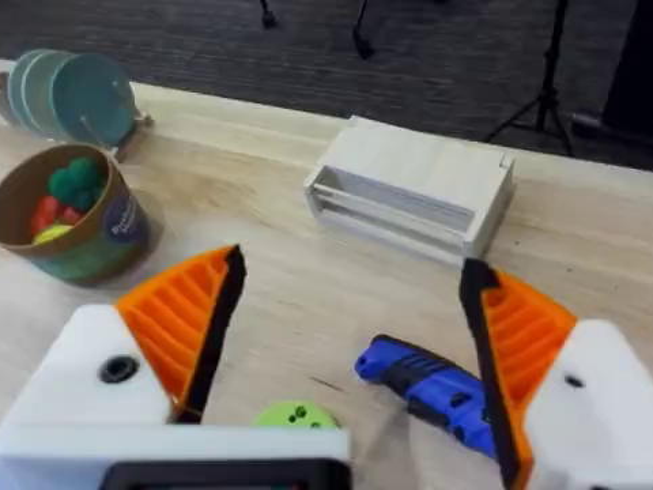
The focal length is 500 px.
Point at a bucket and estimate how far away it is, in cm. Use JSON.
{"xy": [98, 249], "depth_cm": 50.9}
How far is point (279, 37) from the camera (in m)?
2.324
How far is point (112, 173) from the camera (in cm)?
50.6
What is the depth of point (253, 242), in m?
0.550
